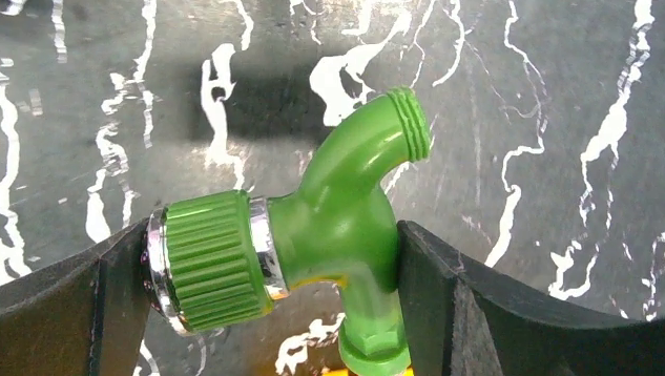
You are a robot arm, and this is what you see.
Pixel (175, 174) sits 20.3 cm from the camera.
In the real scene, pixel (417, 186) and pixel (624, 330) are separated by 17.2 cm, point to point.
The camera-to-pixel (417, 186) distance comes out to 21.8 cm.
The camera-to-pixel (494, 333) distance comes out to 7.8 cm.
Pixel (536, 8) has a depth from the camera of 19.0 cm.
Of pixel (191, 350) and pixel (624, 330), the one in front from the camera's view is pixel (624, 330).
